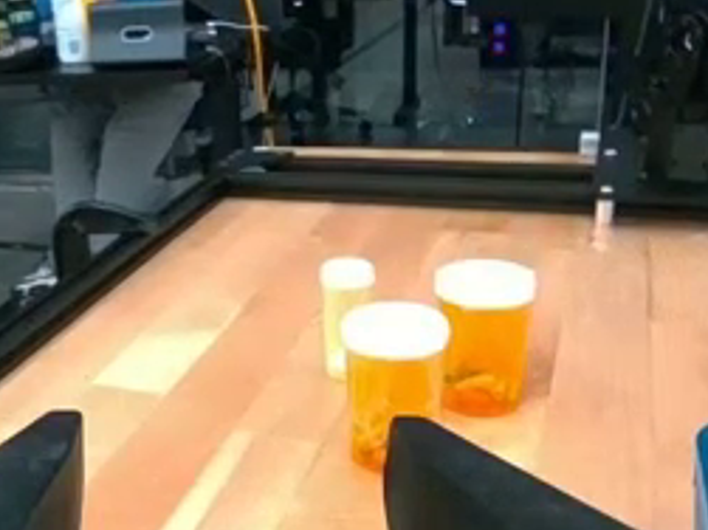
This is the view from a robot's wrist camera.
Input: Between the surface at (469,159) and the table located at (207,379), how far is it? Use centimetres. Reply in plain English.
Output: My estimate is 43.1cm.
Input: Looking at this photo, what's the depth of the surface at (136,469)? Use centimetres. Reply in plain English.
Output: The depth is 41.0cm.
Input: How far away from the viewer does the surface at (469,159) sit? Use centimetres. Reply in plain English.
Output: I'd say 85.5cm.
Input: Any idea how far the surface at (4,348) is from the surface at (387,266)? Use centimetres. Reply in plain English.
Output: About 27.0cm, straight-line.
Input: Please compute the straight-line distance between the surface at (345,179) and the surface at (184,162). Use centimetres. Reply in plain English.
Output: That's roughly 186.7cm.
Input: How far back from the lens is the surface at (540,500)? Use centimetres. Reply in plain English.
Output: Its depth is about 8.5cm.
